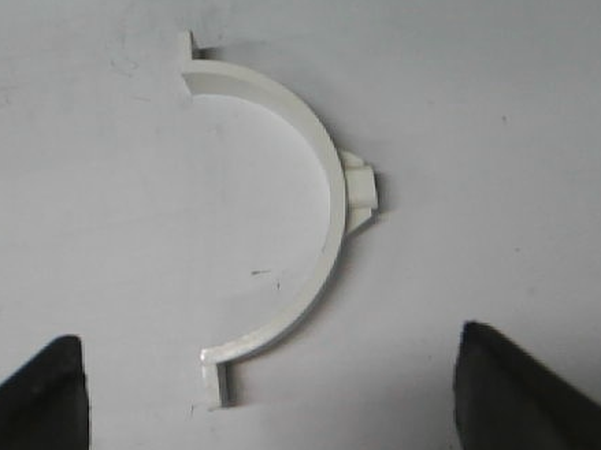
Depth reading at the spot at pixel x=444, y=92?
About 285 mm.
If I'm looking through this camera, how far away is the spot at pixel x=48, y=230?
About 280 mm.
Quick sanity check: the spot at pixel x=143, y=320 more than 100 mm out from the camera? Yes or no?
Yes.
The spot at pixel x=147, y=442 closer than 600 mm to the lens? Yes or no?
Yes.
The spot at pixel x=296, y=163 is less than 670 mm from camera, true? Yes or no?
Yes.
